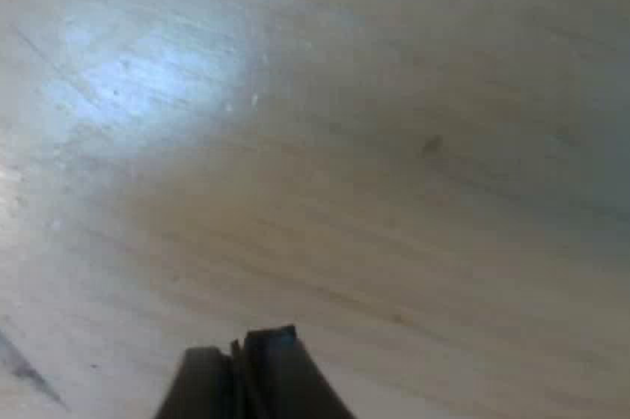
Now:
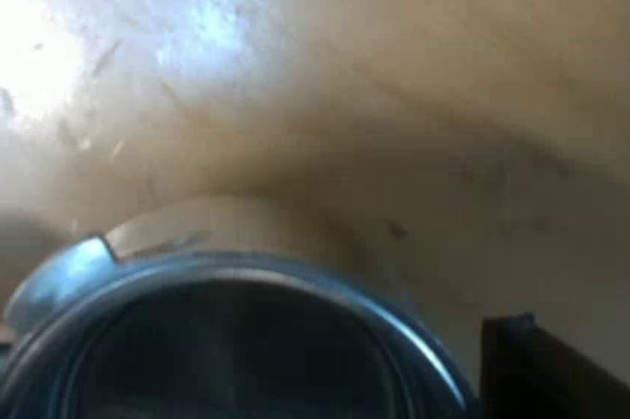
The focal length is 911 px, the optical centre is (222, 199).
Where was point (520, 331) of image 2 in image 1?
on the gripper
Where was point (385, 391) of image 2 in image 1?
out of view
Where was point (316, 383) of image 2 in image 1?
out of view
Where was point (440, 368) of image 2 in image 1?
out of view
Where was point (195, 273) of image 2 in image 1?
out of view
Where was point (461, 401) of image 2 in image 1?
out of view
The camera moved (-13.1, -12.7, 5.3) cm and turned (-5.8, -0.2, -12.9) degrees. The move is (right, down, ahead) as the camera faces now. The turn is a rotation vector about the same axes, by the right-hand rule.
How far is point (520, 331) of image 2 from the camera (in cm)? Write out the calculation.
In image 1: it moves with the camera, so can't triangulate
Estimated depth ≈ 10.6 cm
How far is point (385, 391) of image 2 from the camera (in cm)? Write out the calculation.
In image 1: out of view, so can't triangulate
Estimated depth ≈ 12.7 cm
